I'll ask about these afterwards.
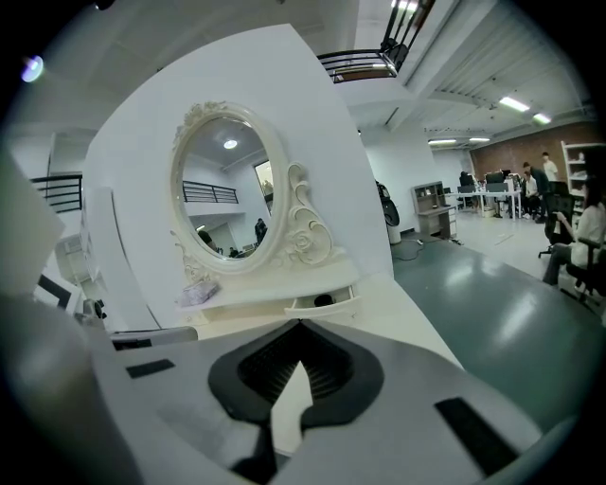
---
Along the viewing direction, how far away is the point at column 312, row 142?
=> About 37.9 cm.
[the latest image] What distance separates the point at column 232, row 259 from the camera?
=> About 51.2 cm.
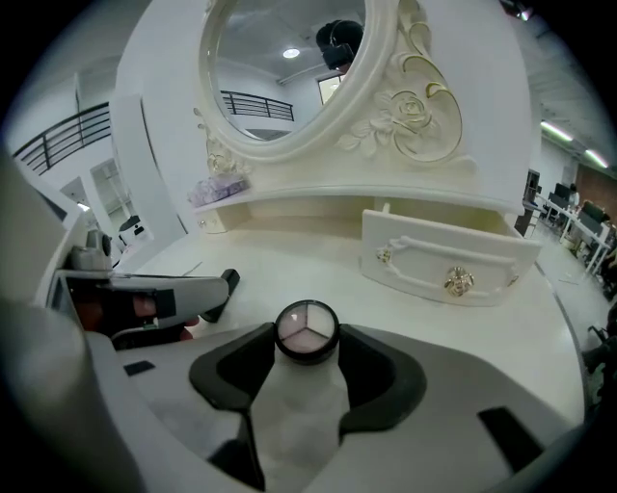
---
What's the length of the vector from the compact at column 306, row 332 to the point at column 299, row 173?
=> About 30.8 cm.
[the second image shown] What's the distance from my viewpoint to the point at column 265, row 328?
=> About 8.9 cm.
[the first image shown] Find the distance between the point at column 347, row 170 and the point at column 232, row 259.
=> About 50.6 cm.
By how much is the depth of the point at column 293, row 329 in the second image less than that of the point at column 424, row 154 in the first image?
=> 229.1 cm.
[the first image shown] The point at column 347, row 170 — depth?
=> About 39.6 cm.
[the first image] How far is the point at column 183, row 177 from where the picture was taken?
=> About 46.6 cm.
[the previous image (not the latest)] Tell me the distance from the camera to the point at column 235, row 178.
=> About 44.9 cm.
